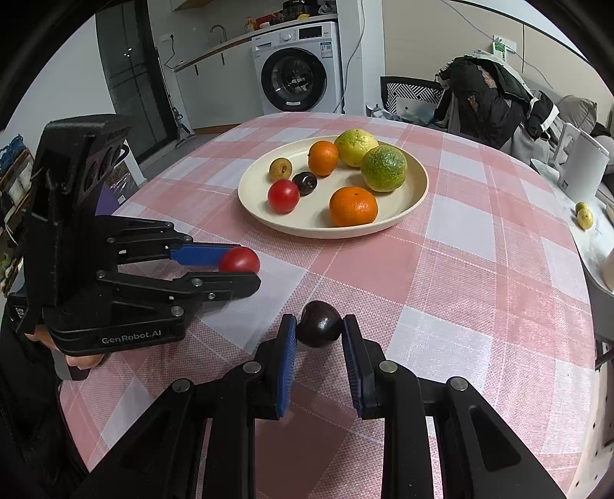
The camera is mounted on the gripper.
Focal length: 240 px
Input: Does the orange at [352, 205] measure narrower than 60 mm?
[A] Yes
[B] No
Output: A
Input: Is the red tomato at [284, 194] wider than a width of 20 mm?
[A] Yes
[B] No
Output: A
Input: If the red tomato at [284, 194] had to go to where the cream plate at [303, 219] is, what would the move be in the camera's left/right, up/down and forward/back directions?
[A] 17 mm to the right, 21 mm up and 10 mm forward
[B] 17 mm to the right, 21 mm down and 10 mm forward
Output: B
